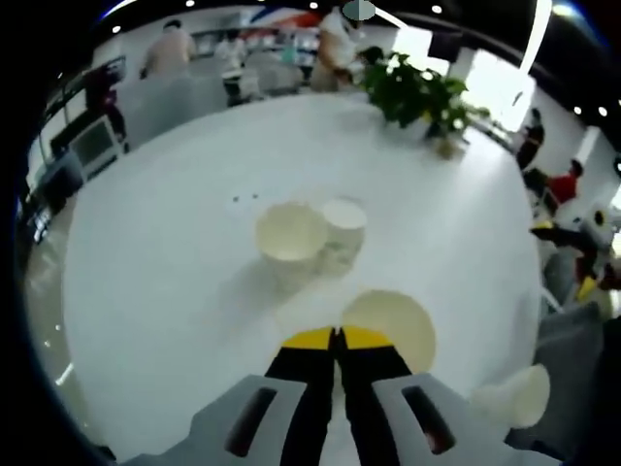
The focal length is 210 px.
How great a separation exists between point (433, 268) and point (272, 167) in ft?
1.193

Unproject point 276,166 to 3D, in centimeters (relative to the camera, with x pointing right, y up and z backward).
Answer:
(-11.9, 15.4, -40.9)

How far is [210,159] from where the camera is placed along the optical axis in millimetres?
407

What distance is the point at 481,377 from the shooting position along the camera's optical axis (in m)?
0.187

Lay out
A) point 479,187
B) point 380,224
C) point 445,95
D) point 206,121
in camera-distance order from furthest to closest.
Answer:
point 206,121
point 479,187
point 445,95
point 380,224

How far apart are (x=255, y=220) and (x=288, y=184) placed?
105mm

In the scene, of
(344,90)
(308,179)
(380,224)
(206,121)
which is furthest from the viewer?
(344,90)

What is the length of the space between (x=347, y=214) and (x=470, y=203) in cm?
41.1

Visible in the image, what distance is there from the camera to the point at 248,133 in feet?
1.677

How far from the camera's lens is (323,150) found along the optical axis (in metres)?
0.477

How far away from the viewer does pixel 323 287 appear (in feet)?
0.839

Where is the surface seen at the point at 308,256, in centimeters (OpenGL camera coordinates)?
(-2.2, -1.6, -19.1)

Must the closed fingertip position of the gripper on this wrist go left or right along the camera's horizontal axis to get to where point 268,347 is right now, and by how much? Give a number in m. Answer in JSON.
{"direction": "left", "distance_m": 0.068}

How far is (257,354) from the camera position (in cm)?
19.1

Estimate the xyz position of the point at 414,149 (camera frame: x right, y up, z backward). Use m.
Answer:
(0.267, 0.288, -0.588)

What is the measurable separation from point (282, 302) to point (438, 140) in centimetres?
68.1

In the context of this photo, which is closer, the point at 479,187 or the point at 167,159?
the point at 167,159

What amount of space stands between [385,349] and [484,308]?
0.973ft

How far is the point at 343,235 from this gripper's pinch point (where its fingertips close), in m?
0.108

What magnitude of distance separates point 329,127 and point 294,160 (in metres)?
0.251

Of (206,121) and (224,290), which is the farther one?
(206,121)

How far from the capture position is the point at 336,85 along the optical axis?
1051mm

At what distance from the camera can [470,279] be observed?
0.965 feet

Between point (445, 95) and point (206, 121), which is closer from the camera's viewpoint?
point (445, 95)

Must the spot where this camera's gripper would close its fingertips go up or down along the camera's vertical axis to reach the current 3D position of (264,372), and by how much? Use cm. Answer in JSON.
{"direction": "down", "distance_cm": 9.2}

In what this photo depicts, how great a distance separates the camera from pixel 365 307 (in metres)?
0.132

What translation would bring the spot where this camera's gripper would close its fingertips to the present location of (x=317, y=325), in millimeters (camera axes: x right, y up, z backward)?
(-14, -49, -100)
